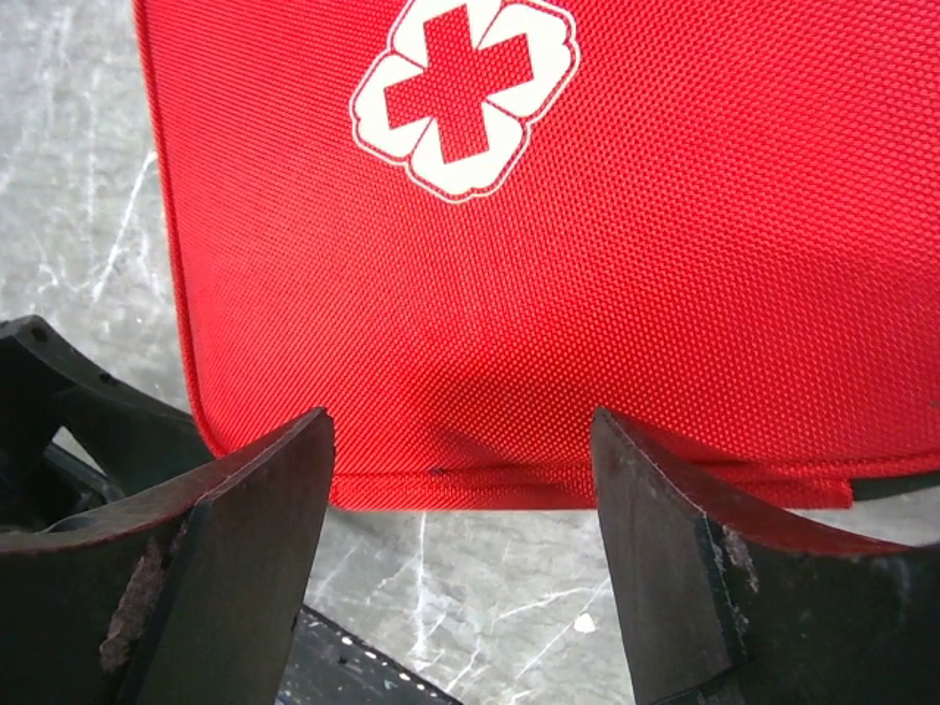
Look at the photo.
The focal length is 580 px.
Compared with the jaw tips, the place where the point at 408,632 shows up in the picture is lower.
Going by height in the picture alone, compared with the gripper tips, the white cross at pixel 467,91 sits higher.
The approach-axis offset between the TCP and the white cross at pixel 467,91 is 7.0 cm.
